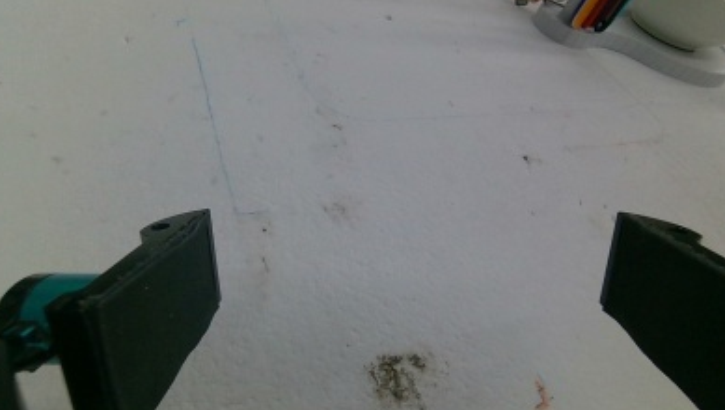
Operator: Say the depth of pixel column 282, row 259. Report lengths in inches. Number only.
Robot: 6.3
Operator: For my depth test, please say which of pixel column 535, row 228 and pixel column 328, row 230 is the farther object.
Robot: pixel column 535, row 228
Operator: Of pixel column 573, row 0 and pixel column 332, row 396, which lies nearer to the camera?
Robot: pixel column 332, row 396
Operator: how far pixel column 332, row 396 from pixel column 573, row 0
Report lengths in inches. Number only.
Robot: 15.5
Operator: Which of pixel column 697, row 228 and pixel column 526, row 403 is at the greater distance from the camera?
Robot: pixel column 697, row 228
